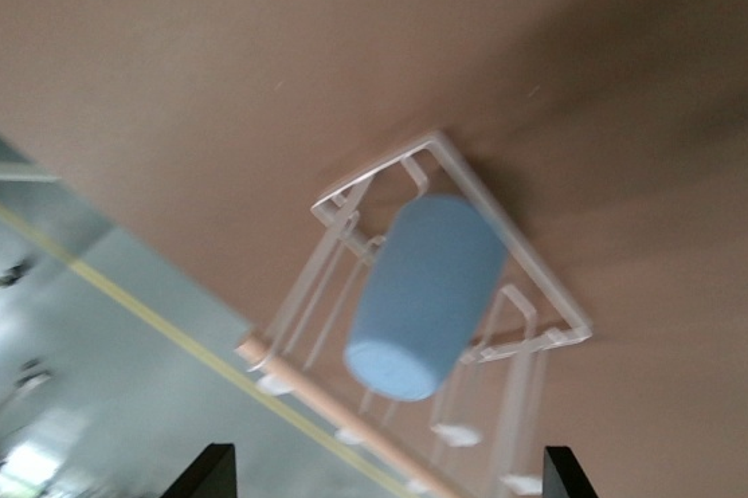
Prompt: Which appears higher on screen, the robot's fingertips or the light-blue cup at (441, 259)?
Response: The light-blue cup at (441, 259)

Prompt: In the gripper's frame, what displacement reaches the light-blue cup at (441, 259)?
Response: Right: 1.9 cm; up: 4.9 cm; forward: 15.3 cm

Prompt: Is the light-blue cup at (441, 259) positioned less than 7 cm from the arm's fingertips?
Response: Nope

